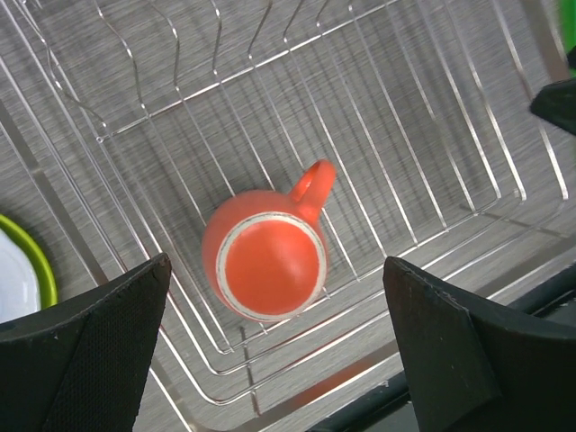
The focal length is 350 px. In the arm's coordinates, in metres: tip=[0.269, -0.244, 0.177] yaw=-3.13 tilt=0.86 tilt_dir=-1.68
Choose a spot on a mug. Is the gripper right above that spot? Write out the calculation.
Mug: pixel (265, 251)
Going straight down, the gripper lands at: (272, 252)
Error right in the picture ≈ -0.004 m
Error up in the picture ≈ 0.000 m
Picture right, in the arm's axes = (cos(yaw), sin(yaw)) = (cos(-3.13), sin(-3.13)) = (-1.000, -0.012)
Picture up, in the arm's axes = (-sin(yaw), cos(yaw)) = (0.012, -1.000)
Move = error right × picture right + error up × picture up = -0.004 × (-1.000, -0.012) + 0.000 × (0.012, -1.000) = (0.004, 0.000) m
Goal = tip + move = (0.269, -0.244) + (0.004, 0.000) = (0.273, -0.244) m
Distance to move = √(0.004² + 0.000²) = 0.004 m
Lined up (within 0.02 m)? 0.004 < 0.02, so yes
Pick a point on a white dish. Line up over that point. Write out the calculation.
White dish: pixel (19, 281)
Going straight down, the gripper lands at: (272, 252)
Error right in the picture ≈ -0.178 m
Error up in the picture ≈ -0.032 m
Picture right, in the arm's axes = (cos(yaw), sin(yaw)) = (cos(-3.13), sin(-3.13)) = (-1.000, -0.012)
Picture up, in the arm's axes = (-sin(yaw), cos(yaw)) = (0.012, -1.000)
Move = error right × picture right + error up × picture up = -0.178 × (-1.000, -0.012) + (-0.032) × (0.012, -1.000) = (0.178, 0.034) m
Goal = tip + move = (0.269, -0.244) + (0.178, 0.034) = (0.447, -0.210) m
Distance to move = √(0.178² + 0.034²) = 0.181 m
Lined up to begin with (within 0.02 m)? 0.181 ≥ 0.02, so no
